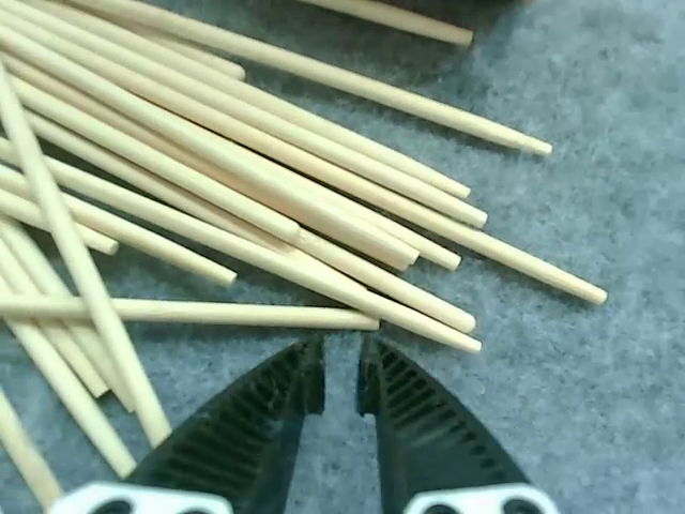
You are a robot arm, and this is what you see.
Quick one: depth of the point at (297, 347)? Reply in plain English.
=> Looks like 116 mm.
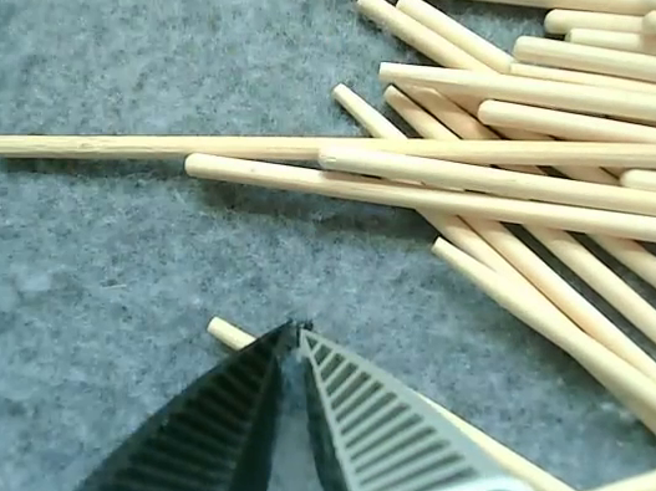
Quick one: depth of the point at (224, 434)? Reply in plain English.
=> Looks like 95 mm.
